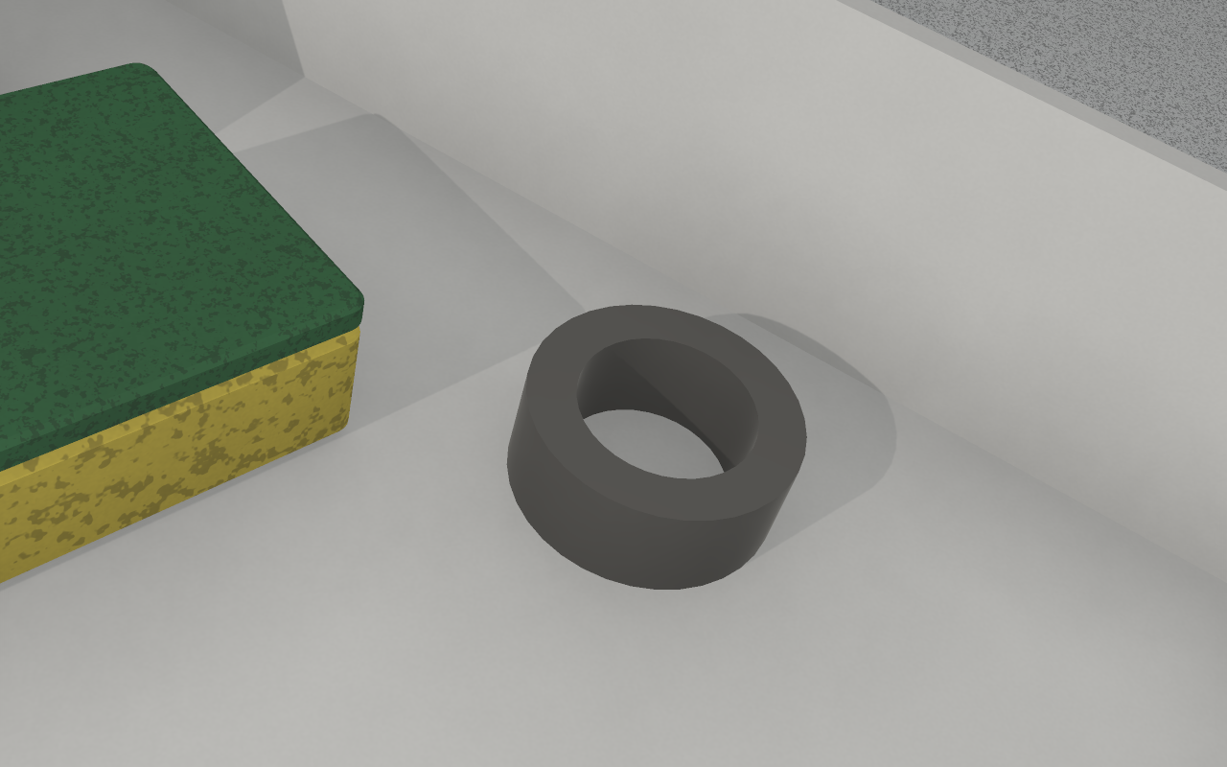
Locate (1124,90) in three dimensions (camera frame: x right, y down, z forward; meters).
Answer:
(0.698, -0.400, 1.893)

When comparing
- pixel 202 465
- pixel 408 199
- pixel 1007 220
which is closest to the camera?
pixel 202 465

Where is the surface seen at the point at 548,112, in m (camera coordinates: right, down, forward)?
(-0.013, -0.055, 0.280)

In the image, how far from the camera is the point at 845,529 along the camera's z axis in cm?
25.1

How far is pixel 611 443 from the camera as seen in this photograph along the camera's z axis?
0.829 feet

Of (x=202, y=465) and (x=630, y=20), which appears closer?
(x=202, y=465)

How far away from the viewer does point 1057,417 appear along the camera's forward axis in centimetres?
26.1

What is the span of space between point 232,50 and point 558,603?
157mm

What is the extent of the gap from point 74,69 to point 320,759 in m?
0.168

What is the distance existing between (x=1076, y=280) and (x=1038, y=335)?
0.014m

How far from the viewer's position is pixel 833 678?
228 mm

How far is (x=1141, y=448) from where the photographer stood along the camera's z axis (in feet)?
0.841

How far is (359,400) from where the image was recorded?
0.246 metres

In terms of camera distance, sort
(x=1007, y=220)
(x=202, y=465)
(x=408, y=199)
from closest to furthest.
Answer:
(x=202, y=465), (x=1007, y=220), (x=408, y=199)

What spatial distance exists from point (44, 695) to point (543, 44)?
0.489 ft

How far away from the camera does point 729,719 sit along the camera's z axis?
218 mm

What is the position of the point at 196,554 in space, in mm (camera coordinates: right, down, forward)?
(-65, 27, 217)

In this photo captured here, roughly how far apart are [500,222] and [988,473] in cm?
11.1

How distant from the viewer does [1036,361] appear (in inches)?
10.11

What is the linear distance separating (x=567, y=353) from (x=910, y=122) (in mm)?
72

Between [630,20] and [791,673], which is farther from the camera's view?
[630,20]

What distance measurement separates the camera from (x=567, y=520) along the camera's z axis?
0.745 ft
